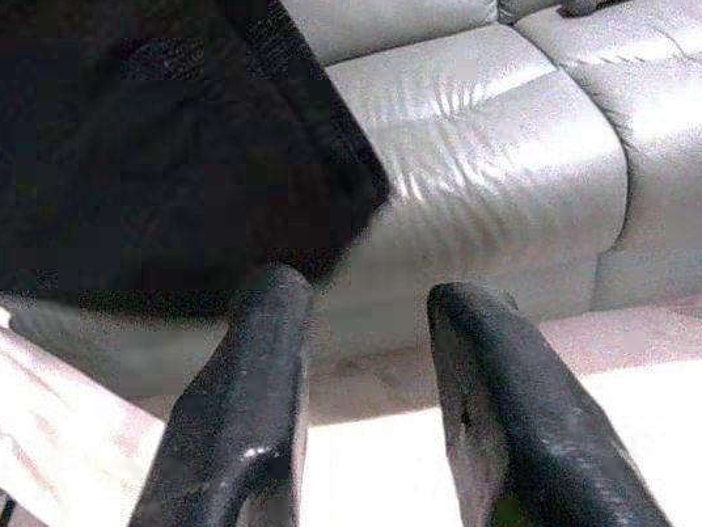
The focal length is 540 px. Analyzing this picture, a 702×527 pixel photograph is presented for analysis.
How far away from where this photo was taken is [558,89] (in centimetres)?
75.0

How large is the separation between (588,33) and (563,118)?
28.5 cm

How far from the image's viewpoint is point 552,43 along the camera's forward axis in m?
0.883

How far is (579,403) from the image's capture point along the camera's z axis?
0.201ft

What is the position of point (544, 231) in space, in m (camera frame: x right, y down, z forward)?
(0.250, -0.042, 0.696)

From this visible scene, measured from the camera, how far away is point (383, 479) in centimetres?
83.7

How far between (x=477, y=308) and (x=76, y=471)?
0.577 meters

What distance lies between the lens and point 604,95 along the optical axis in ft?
2.347

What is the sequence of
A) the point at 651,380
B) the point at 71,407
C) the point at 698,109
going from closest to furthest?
the point at 71,407
the point at 698,109
the point at 651,380

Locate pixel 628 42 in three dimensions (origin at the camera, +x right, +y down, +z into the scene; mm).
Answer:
(428, -342, 831)

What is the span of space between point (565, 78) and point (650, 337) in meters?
0.460

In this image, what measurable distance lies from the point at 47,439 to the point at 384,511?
1.660 ft

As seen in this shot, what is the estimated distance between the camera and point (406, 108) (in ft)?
2.721

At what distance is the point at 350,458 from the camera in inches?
34.21

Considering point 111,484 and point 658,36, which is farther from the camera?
point 658,36

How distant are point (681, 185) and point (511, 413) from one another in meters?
0.748

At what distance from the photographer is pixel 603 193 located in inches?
26.75

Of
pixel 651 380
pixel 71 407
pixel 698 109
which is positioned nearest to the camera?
pixel 71 407

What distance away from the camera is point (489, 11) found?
101.1 centimetres

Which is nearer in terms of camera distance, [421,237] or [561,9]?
[421,237]

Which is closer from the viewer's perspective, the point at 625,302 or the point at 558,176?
the point at 558,176

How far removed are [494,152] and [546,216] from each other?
0.347 ft

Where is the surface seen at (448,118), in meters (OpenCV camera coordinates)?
(0.140, -0.210, 0.774)
